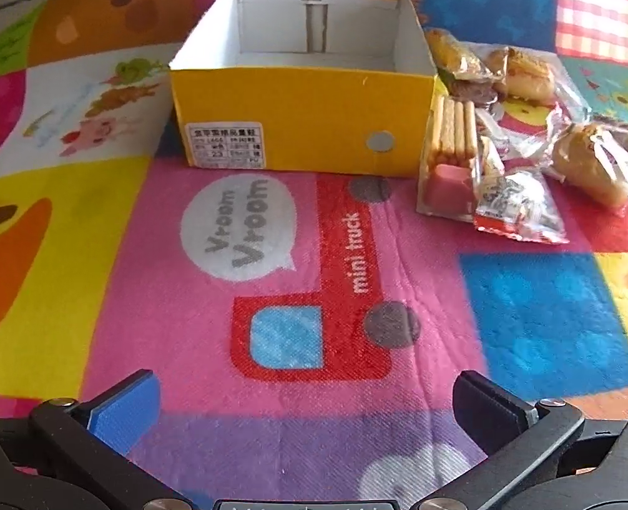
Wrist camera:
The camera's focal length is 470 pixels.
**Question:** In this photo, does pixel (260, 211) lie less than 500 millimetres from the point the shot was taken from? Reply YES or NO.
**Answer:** YES

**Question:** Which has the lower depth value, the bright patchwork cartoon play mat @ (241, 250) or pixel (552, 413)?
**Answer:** pixel (552, 413)

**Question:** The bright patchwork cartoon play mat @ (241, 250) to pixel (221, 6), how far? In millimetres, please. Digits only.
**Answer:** 214

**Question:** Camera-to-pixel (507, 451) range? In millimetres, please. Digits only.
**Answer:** 75

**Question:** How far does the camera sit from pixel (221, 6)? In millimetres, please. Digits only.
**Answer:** 335

